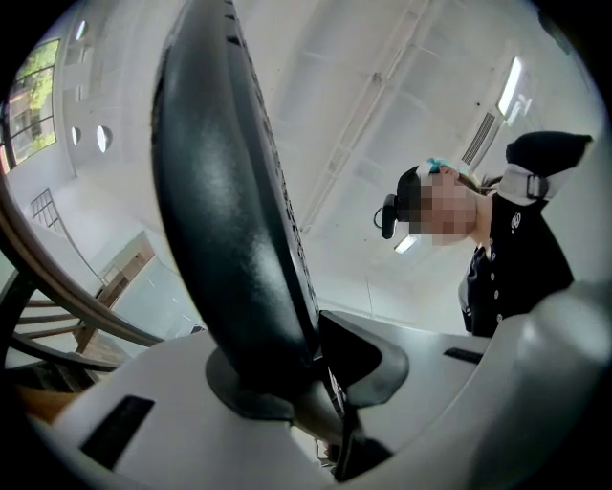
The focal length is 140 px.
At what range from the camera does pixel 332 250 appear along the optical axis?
2.978 m

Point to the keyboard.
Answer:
[225,231]

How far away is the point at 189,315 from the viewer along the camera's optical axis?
247.1 cm

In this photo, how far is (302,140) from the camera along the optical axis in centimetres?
198.7

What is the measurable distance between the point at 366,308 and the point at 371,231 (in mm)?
1448

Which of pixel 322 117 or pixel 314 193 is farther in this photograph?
pixel 314 193

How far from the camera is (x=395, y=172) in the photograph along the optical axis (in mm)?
2004

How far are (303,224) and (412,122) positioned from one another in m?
2.572

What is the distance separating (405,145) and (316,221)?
1.994 meters

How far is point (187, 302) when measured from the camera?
2631mm

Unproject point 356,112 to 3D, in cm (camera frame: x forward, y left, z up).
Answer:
(162.2, -73.6, 183.6)

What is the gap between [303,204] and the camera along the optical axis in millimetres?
2620

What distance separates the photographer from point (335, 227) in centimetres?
275.7

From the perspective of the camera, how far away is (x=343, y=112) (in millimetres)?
1659

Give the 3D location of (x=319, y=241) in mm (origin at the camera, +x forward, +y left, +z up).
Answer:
(2985, -306, -40)

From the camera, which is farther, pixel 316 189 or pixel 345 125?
pixel 316 189

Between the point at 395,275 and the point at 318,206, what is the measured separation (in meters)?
2.234
